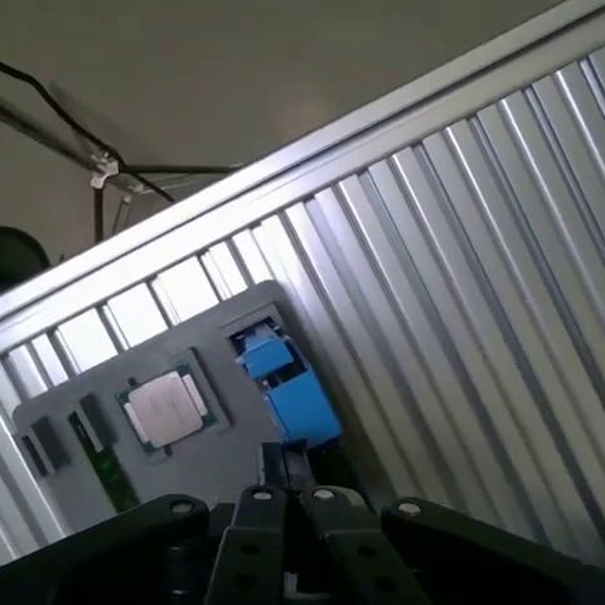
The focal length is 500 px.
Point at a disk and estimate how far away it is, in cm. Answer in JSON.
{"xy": [296, 403], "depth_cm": 18.5}
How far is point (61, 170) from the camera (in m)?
1.124
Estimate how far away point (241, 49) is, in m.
1.113
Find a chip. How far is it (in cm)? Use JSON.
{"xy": [165, 409], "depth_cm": 32.2}
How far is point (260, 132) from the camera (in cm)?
111.3
